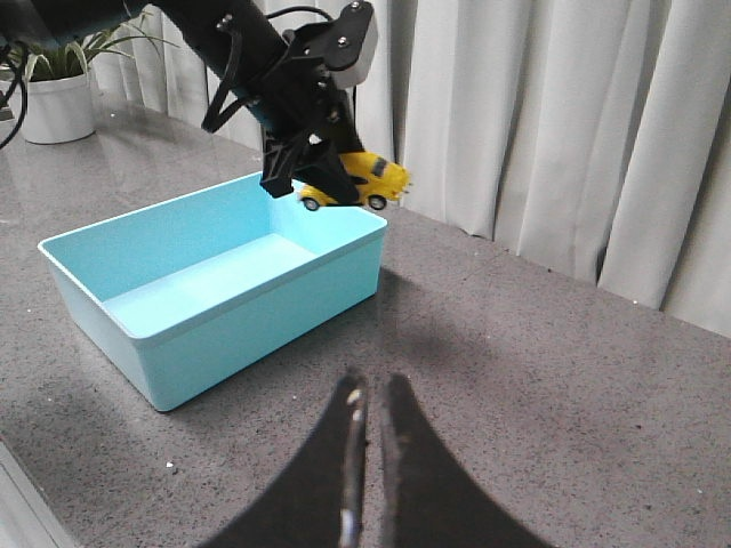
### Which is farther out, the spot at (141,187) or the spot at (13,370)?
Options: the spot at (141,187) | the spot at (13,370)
the spot at (141,187)

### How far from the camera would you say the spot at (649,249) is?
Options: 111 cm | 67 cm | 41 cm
67 cm

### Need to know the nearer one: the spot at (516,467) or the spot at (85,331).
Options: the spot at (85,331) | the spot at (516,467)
the spot at (516,467)

